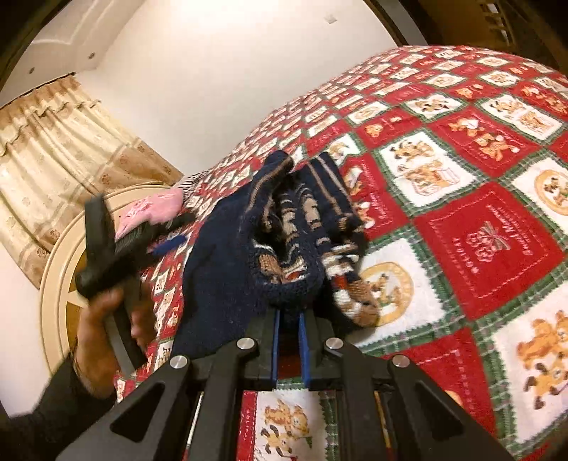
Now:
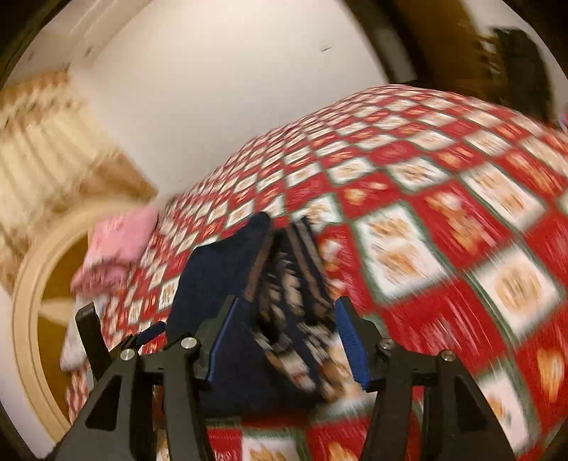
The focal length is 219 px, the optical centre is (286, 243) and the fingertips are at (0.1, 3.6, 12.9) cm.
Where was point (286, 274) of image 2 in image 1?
[307, 199]
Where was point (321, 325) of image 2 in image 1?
[347, 241]
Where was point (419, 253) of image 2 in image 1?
[445, 166]
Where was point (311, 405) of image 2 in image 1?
[338, 333]
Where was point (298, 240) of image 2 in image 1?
[317, 171]
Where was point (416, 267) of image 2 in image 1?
[445, 178]
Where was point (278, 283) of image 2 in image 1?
[295, 206]
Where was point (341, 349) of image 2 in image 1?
[373, 266]
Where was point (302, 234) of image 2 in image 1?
[323, 165]
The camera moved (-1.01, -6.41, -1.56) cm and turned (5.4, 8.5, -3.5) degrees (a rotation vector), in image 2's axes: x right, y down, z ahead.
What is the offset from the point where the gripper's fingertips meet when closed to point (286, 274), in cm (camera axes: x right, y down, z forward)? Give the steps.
Same point in image 1: (307, 199)
Lens distortion: small
Without the rotation = (307, 199) rotated by (-5.4, -8.5, 3.5) degrees = (276, 221)
Parallax in y = 221 − 274 = -53 px
Pixels from centre = 221 − 243 = -22 px
Depth = (focal length × move down − pixels from centre × move ahead) / parallax = (219 × (-6.41) − (-22) × (-1.56)) / (-53) = (-1403.79 − 34.32) / (-53) = -1438.11 / (-53) = 27.1 cm
Right of the camera = (x − centre x) × depth / focal length = (286 − 286) × 27.1 / 219 = 0.0 cm
Down from the camera = (y − centre y) × depth / focal length = (274 − 243) × 27.1 / 219 = 3.8 cm
From the fingertips = (right, down, depth) − fingertips = (0.0, 3.8, 27.1) − (0.1, 3.6, 12.9) = (-0.1, 0.2, 14.2) cm
Would closing now pinch that exact spot? no
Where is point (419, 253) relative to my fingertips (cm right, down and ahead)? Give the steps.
Same point in image 1: (445, 166)
Lens distortion: too large to triangulate
Depth ≈ 21.4 cm
Right of the camera ≈ 14.9 cm
Down from the camera ≈ 1.1 cm
From the fingertips = (right, down, depth) − fingertips = (14.9, 1.1, 21.4) − (0.1, 3.6, 12.9) = (14.8, -2.5, 8.5) cm
Would closing now pinch that exact spot? no
